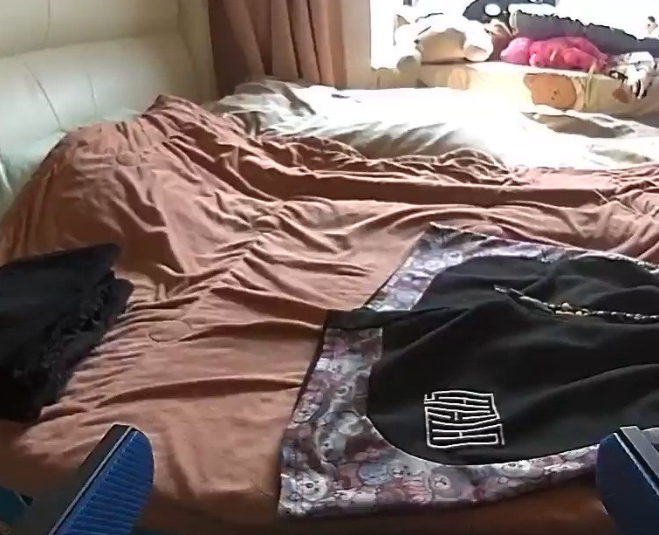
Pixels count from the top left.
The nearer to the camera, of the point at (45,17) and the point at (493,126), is the point at (45,17).
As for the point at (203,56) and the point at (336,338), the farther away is the point at (203,56).
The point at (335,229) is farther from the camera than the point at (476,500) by 54.9 cm.
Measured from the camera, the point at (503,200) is 97.9 cm away.
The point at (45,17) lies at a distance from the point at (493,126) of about 121.5 cm.
